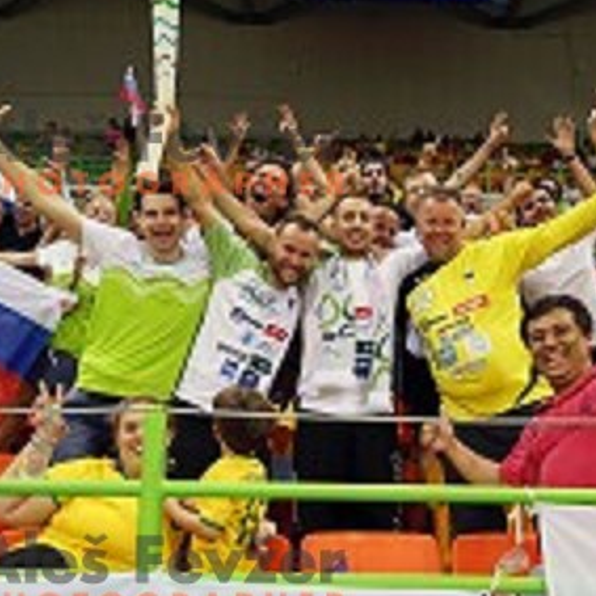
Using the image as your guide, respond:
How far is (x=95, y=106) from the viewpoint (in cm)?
2588

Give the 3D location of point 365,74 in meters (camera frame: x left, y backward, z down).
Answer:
(-1.21, -26.52, -3.99)

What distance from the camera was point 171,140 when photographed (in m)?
5.85

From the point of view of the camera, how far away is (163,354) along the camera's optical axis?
18.4ft

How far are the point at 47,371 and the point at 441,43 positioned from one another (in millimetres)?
21036

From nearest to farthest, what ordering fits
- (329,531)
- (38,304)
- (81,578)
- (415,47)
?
(81,578), (329,531), (38,304), (415,47)

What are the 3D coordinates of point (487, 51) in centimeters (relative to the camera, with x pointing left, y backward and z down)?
(-342, -2673, -444)

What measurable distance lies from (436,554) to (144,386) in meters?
1.34

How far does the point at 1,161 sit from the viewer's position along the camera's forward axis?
20.3ft

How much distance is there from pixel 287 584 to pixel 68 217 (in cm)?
214

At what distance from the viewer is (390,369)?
214 inches

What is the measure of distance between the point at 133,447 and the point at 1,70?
22.4 m

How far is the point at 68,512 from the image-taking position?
4.73 meters

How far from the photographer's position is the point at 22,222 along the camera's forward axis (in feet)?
25.6

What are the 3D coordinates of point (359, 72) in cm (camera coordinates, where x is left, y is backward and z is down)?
(-109, -2652, -403)

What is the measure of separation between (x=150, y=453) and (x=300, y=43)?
22780 millimetres

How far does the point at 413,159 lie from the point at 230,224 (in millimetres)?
18683

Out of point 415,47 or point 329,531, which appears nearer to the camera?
point 329,531

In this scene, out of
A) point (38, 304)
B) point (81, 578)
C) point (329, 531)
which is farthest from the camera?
point (38, 304)

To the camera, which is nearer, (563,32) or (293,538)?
(293,538)

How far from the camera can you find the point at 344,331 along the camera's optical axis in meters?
5.47

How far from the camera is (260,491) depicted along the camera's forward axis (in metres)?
4.34

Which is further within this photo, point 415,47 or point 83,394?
point 415,47
